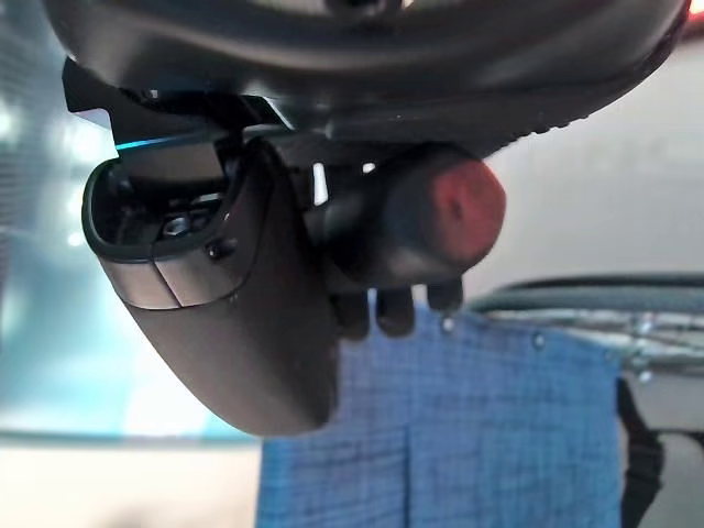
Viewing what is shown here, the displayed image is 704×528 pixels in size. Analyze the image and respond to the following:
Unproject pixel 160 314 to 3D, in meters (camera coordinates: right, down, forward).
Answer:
(-0.036, 0.008, 0.062)

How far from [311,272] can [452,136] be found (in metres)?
0.043

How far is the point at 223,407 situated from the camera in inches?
3.30

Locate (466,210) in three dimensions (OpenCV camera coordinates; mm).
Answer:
(27, -14, 76)

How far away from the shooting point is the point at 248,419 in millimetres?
87

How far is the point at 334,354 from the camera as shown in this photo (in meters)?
0.098

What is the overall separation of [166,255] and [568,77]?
0.224 feet

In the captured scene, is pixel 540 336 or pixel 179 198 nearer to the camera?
pixel 179 198

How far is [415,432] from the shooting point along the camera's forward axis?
211 mm

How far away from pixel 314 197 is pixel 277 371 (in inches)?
2.31

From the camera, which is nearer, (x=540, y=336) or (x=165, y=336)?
(x=165, y=336)

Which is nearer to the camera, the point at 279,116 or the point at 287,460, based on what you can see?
the point at 279,116

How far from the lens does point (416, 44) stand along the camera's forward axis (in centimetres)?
4.3

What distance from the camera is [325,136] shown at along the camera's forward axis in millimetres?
68

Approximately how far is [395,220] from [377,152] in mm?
17

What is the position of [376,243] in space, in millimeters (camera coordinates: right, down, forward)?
(6, -7, 78)

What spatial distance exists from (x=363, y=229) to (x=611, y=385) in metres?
0.431

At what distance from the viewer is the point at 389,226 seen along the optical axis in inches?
2.95

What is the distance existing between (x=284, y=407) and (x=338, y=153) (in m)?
0.064

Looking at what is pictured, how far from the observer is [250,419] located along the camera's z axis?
87mm

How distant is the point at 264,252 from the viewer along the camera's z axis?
62 mm

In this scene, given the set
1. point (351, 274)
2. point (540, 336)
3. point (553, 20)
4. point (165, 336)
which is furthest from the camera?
point (540, 336)

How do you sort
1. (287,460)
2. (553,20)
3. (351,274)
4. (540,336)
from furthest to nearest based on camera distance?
1. (540,336)
2. (287,460)
3. (351,274)
4. (553,20)
